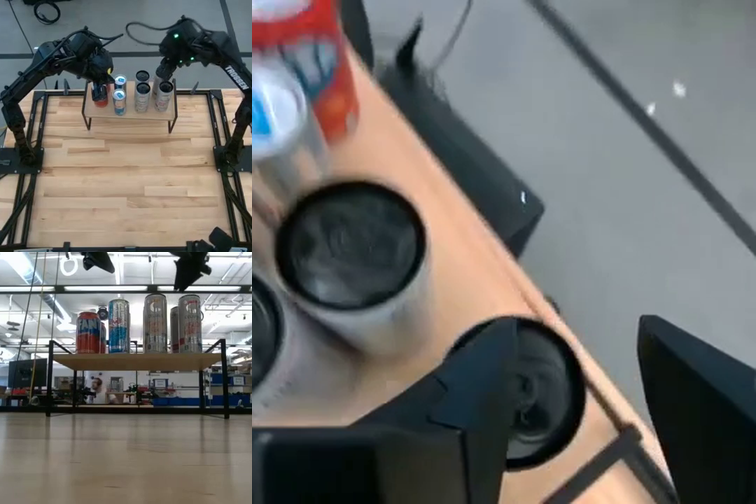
Query: How far must I translate sideways so my jaws align with the dark-topped can located at [536, 385] in meters?
Result: Left: 0.011 m
Query: What is the forward (approach-axis) distance from the jaw tips to the dark-topped can located at [536, 385] in meters?
Result: Approx. 0.046 m
Query: in gripper frame, up/down to the dark-topped can located at [536, 385] in meters?
Result: Down: 0.049 m
